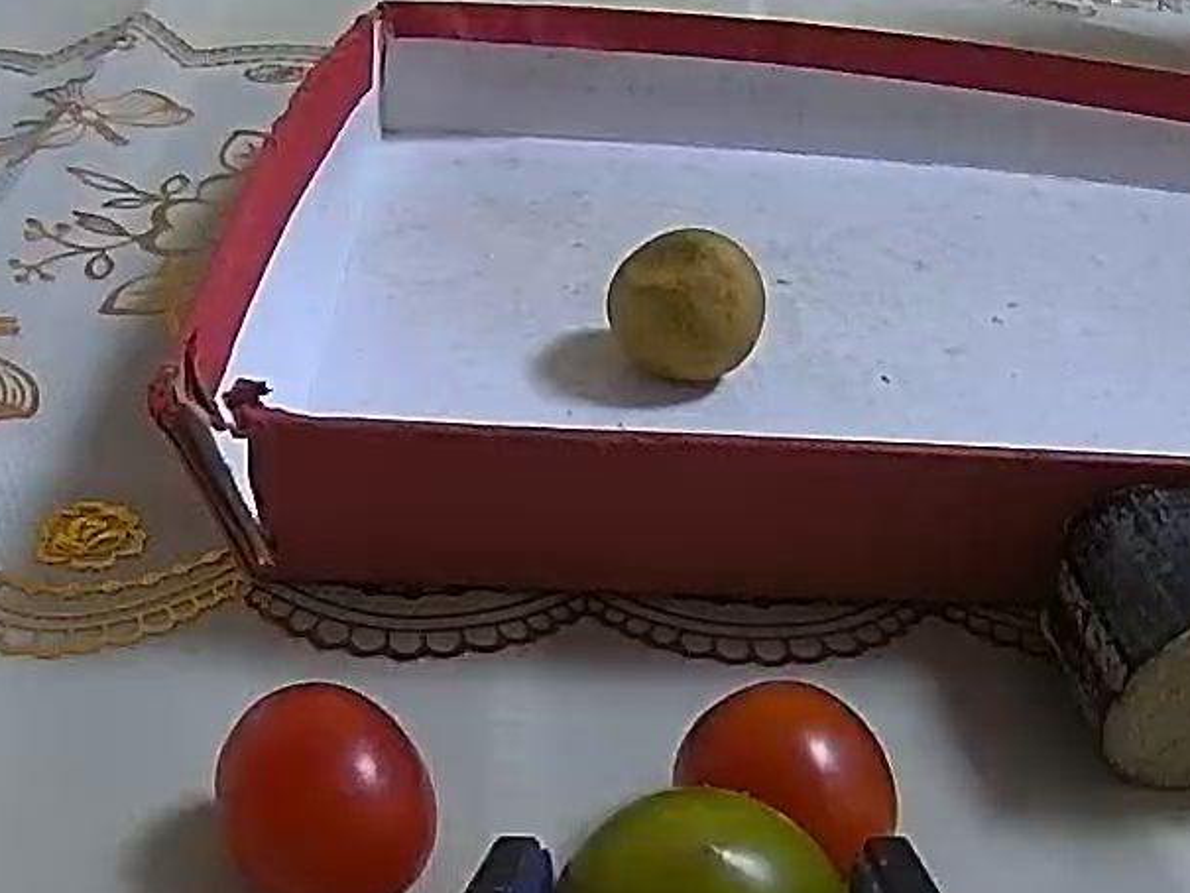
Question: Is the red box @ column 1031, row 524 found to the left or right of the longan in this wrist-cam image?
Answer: right

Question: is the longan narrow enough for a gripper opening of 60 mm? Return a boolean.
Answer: true

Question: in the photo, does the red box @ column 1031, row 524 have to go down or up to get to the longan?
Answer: up

